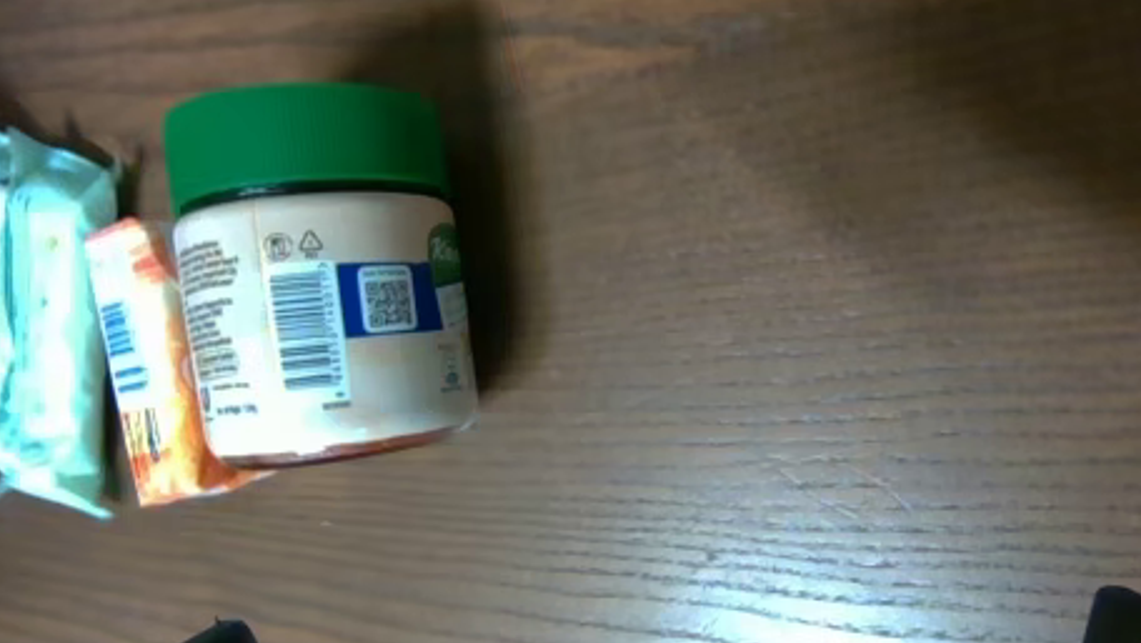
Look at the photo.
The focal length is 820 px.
The width across the barcode seen at (301, 286) works out to 0.5 inches.
Based on the photo, the length of the barcode seen at (301, 286) is estimated at 1.1 inches.
The camera depth at the barcode seen at (301, 286) is 7.0 inches.
